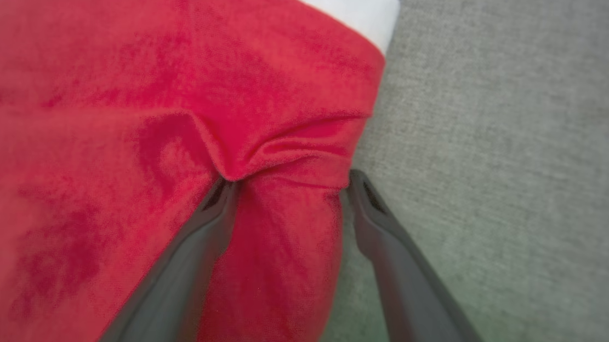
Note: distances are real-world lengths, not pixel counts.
[INFO] point (375, 151) to point (391, 54) dist: 0.04 meters
[INFO] d(point (260, 184), point (527, 268)): 0.09 meters
[INFO] distance point (585, 137) to point (547, 278): 0.05 meters
[INFO] point (527, 268) z-depth: 0.09 meters
[INFO] point (585, 137) depth (from camera): 0.09 meters
[INFO] measured depth of point (547, 278): 0.09 meters
